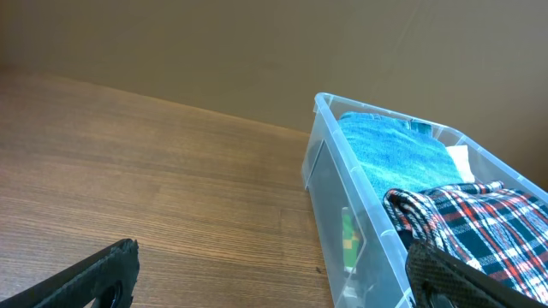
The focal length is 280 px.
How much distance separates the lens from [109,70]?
545mm

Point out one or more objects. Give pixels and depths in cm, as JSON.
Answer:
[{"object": "container", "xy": [327, 174], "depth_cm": 35.9}]

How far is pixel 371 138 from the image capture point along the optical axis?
1.232ft

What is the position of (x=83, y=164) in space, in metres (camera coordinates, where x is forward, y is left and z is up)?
(0.357, 0.249, -0.013)

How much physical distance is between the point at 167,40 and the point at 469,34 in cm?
57.5

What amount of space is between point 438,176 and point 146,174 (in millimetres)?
384

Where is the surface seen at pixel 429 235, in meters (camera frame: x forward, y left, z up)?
(0.202, -0.113, -0.059)

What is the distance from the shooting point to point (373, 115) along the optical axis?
1.389 ft

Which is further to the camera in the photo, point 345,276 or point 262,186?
point 262,186

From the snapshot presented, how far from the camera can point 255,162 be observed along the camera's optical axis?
1.542 feet

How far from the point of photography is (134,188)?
1.130 ft

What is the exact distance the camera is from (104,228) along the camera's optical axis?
28.6 cm

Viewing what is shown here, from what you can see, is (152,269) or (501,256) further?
(152,269)

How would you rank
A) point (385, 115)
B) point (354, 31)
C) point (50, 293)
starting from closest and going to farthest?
point (50, 293)
point (385, 115)
point (354, 31)

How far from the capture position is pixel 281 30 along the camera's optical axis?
1.674 feet

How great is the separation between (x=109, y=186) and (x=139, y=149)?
0.305ft

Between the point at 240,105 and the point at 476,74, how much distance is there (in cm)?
49.8

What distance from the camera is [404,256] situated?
17.5 cm
